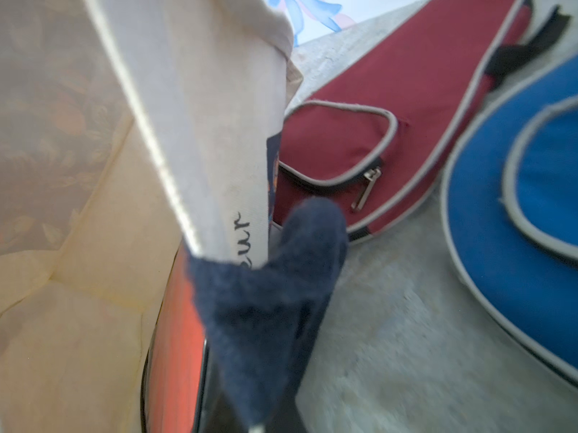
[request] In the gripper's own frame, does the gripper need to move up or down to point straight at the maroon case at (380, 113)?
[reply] up
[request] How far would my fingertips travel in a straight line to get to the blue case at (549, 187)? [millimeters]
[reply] about 143 millimeters
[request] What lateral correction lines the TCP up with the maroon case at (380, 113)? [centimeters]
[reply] 8.7 centimeters right
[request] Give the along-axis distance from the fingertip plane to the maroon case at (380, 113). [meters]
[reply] about 0.132 meters
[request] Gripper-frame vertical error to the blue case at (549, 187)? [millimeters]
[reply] 50 millimeters up
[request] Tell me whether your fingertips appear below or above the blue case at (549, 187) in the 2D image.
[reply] below
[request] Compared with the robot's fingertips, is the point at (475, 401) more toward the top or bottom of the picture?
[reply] bottom
